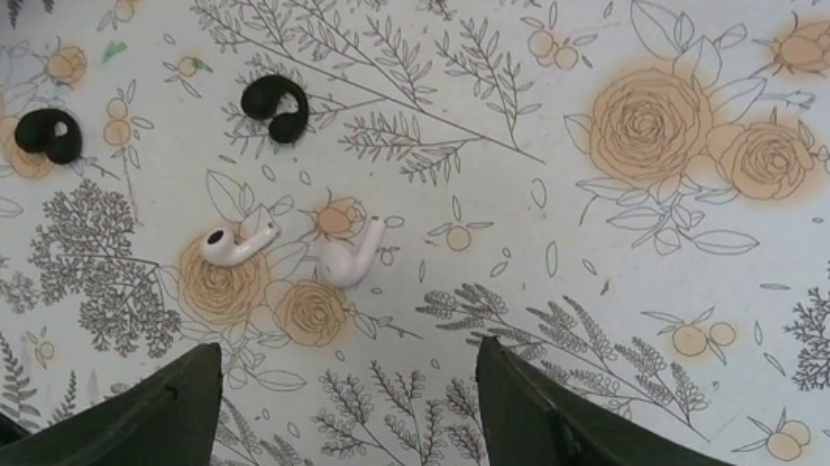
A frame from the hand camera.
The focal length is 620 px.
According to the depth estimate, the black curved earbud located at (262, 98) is 235 millimetres from the camera.
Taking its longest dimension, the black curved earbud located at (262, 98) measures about 27 millimetres.
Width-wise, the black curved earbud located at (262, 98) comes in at 17 millimetres.
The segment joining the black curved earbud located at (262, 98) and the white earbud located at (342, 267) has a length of 72 millimetres.
